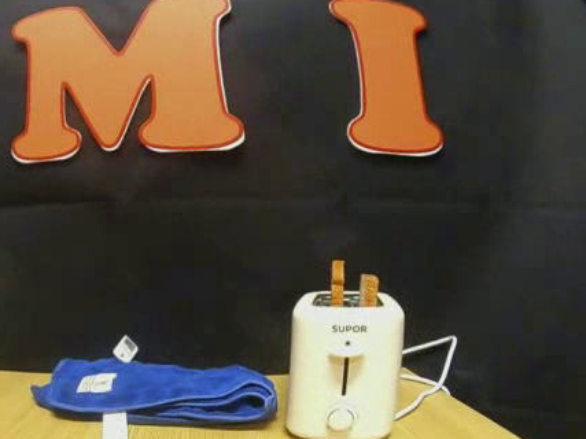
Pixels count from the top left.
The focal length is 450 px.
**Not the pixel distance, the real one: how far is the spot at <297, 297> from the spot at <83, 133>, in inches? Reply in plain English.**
Just about 17 inches.

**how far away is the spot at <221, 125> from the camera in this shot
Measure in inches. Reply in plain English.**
The spot at <221, 125> sits about 24 inches away.

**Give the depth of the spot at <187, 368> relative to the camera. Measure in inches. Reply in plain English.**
24 inches, roughly.

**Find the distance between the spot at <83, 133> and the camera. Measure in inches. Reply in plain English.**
Maybe 24 inches.

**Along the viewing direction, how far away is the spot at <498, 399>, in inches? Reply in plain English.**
About 24 inches.

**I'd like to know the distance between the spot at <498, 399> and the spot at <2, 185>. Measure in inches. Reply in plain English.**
It comes to 35 inches.

